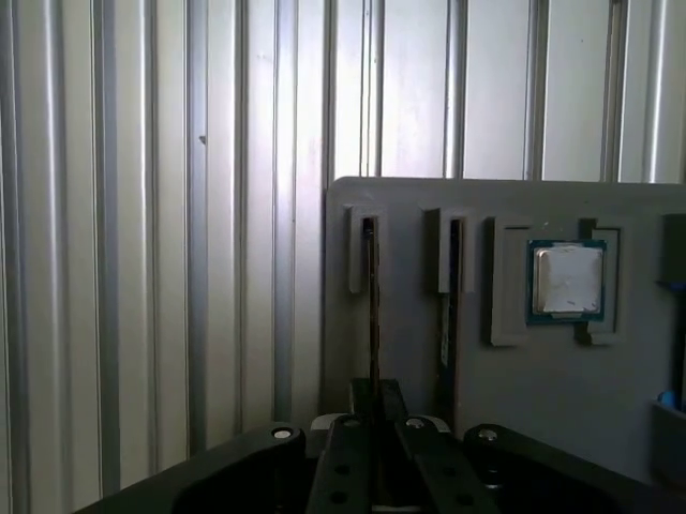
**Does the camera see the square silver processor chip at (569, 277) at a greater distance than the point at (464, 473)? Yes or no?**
yes

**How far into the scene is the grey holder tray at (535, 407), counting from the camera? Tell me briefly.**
Approximately 7.9 in.

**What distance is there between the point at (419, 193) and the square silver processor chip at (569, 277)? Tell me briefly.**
Roughly 3.0 in in a straight line.

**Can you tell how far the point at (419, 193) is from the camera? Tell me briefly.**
Around 7.5 in.

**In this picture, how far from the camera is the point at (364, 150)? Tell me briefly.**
It's about 7.7 in away.

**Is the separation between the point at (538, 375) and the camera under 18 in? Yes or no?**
yes

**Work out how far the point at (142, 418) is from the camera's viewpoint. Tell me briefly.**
I'd estimate 7.6 in.

